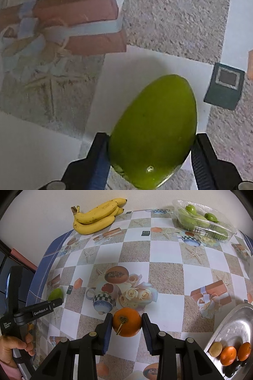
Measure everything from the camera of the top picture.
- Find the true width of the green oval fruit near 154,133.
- 3.5 centimeters
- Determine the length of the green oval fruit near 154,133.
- 5.2 centimeters
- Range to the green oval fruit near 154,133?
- 10.3 centimeters
